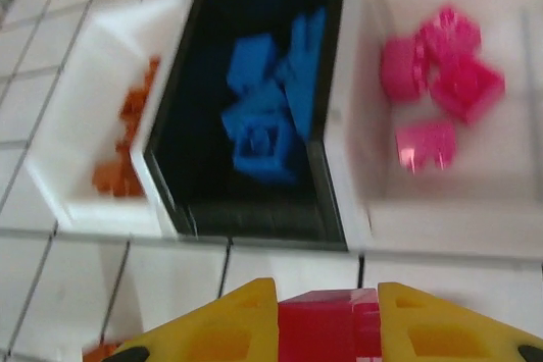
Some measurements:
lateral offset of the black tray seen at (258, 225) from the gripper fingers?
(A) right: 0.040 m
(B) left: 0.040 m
B
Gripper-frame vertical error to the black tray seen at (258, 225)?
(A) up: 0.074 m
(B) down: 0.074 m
B
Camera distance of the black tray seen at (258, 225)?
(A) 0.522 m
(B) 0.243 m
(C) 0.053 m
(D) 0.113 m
B
